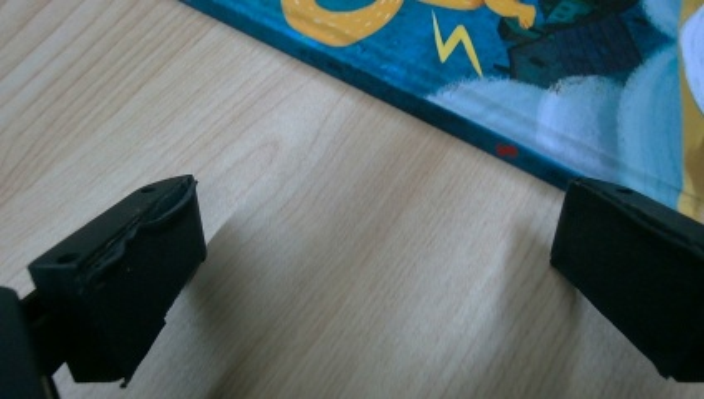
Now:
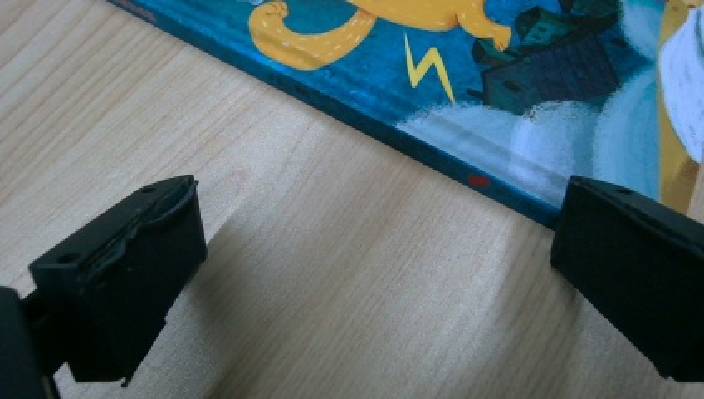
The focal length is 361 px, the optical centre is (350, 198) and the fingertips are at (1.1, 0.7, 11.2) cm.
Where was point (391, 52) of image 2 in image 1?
[419, 29]
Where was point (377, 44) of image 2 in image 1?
[406, 21]
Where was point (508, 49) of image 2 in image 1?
[533, 27]
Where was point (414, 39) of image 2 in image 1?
[441, 17]
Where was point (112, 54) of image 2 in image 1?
[145, 31]
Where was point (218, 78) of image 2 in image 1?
[249, 55]
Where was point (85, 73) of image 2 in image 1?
[120, 49]
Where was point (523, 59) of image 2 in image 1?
[548, 36]
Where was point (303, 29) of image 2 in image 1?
[334, 6]
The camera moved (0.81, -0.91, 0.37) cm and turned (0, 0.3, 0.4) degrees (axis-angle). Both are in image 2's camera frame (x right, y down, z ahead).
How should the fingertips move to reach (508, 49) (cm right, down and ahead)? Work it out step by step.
Same point in image 1: (533, 27)
Lens distortion: small
Without the rotation = (533, 27) rotated by (0, -0.3, -0.4) degrees = (529, 26)
Parallax in y = 26 - 49 = -23 px
Pixels from centre = 26 - 198 = -172 px
Depth = (focal length × move down - pixels from centre × move ahead) / parallax = (361 × (-0.91) - (-172) × 0.37) / (-23) = (-328.51 - (-63.64)) / (-23) = -264.87 / (-23) = 11.5 cm
Right of the camera = (x - centre x) × depth / focal length = (508 - 350) × 11.5 / 361 = 5.0 cm
Down from the camera = (y - centre y) × depth / focal length = (49 - 198) × 11.5 / 361 = -4.7 cm
Offset = (right, down, depth) - fingertips = (5.0, -4.7, 11.5) - (1.1, 0.7, 11.2) = (3.9, -5.4, 0.3) cm
Between the fingers? no
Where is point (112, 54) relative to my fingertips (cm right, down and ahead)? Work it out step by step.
Same point in image 1: (145, 31)
Lens distortion: small
Without the rotation = (145, 31) rotated by (0, -0.3, -0.4) degrees = (141, 32)
Parallax in x = 141 - 112 = 29 px
Pixels from centre = 141 - 350 = -209 px
Depth = (focal length × move right - pixels from centre × move ahead) / parallax = (361 × 0.81 - (-209) × 0.37) / 29 = (292.41 - (-77.33)) / 29 = 369.74 / 29 = 12.7 cm
Right of the camera ≈ -8.5 cm
Down from the camera ≈ -5.2 cm
Offset = (right, down, depth) - fingertips = (-8.5, -5.2, 12.7) - (1.1, 0.7, 11.2) = (-9.6, -5.9, 1.5) cm
Between the fingers? no
